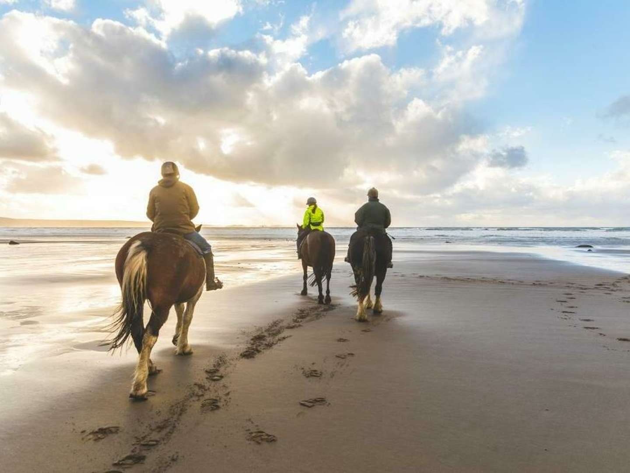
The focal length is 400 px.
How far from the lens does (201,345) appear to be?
593 centimetres

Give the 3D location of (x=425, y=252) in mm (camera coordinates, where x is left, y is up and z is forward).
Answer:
(-8004, -1125, 28688)

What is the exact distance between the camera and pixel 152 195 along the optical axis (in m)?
5.40

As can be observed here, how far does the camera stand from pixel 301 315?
8.09m

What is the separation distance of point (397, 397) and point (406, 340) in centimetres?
226

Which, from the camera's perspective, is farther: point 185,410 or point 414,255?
point 414,255

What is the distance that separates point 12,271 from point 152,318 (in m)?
14.9

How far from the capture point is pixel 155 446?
3.06 m

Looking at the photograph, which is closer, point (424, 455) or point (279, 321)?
point (424, 455)

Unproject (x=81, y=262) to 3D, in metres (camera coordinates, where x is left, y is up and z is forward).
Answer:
(11.53, -1.31, 19.53)

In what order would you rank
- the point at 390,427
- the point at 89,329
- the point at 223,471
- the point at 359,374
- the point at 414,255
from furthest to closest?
the point at 414,255, the point at 89,329, the point at 359,374, the point at 390,427, the point at 223,471

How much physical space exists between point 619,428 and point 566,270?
14986 millimetres

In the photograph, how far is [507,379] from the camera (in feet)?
14.9

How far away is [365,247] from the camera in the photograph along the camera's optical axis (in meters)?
8.28

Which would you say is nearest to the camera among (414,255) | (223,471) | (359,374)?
(223,471)

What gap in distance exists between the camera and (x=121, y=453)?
2961 millimetres

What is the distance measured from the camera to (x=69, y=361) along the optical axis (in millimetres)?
5086

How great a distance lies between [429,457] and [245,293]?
838 centimetres

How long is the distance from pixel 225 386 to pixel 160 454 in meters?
1.37

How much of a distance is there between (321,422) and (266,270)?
13706 millimetres

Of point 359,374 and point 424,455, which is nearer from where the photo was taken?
point 424,455

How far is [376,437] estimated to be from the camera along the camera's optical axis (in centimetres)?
323

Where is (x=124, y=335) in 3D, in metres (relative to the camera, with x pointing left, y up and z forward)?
(2.92, -1.52, 6.06)
